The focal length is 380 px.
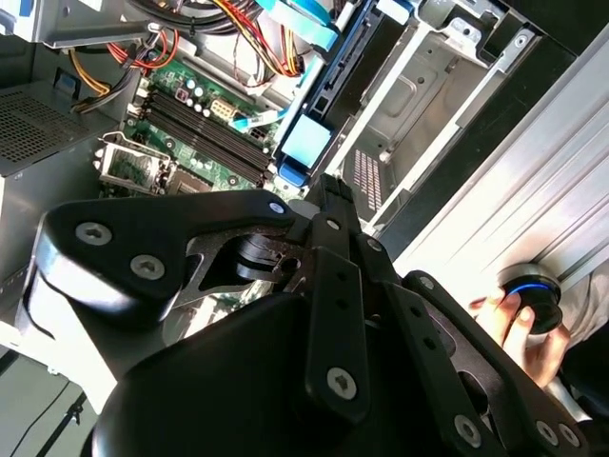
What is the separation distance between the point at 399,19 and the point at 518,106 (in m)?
0.072

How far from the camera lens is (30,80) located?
37.7 centimetres

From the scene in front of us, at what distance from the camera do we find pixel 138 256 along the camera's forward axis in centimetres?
7.5

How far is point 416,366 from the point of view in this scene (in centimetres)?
7.8

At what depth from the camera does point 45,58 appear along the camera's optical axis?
369 mm

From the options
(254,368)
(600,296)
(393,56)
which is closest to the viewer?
(254,368)

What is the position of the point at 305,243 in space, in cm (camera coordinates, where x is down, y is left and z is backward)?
(0.5, -0.1, -12.0)

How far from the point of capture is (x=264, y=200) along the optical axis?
11.8cm

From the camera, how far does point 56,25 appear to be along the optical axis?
8.80 inches

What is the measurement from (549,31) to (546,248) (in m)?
0.310

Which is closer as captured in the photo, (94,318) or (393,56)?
(94,318)

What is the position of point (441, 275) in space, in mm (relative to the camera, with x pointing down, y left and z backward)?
(58, -163, -444)

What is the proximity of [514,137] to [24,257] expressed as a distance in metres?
0.480

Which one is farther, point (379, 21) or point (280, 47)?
point (280, 47)

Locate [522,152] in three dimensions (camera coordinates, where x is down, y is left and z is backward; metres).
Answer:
(-0.072, -0.215, -0.365)

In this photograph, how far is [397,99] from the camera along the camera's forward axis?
35.2 cm

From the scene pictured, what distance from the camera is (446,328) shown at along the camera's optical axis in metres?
0.109

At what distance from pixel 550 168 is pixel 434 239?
0.132 metres

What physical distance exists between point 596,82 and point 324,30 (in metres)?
0.301

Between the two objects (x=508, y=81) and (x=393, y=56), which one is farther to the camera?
(x=393, y=56)

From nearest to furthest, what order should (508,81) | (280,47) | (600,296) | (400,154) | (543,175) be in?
(508,81) < (280,47) < (400,154) < (543,175) < (600,296)

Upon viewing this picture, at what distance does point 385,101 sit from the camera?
0.354 m

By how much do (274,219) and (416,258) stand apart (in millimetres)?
358
